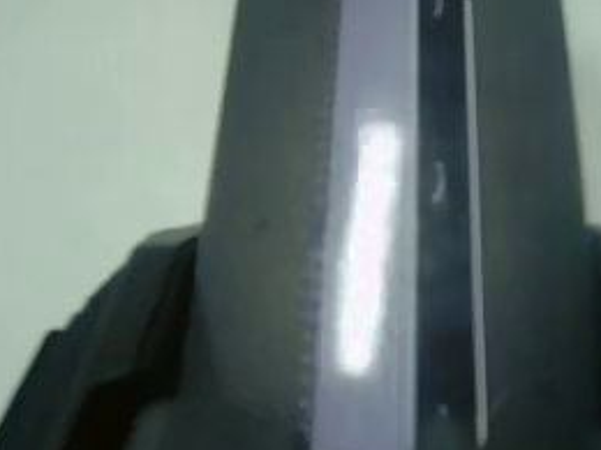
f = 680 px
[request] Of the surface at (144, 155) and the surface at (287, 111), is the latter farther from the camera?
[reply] No.
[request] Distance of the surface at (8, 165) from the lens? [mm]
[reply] By my estimate, the surface at (8, 165) is 163 mm from the camera.
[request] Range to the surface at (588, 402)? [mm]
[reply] The distance between the lens and the surface at (588, 402) is 80 mm.
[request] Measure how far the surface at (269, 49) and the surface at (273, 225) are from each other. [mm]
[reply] Taking depth into account, the surface at (269, 49) and the surface at (273, 225) are 30 mm apart.
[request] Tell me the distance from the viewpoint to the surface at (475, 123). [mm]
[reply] The surface at (475, 123) sits 99 mm from the camera.
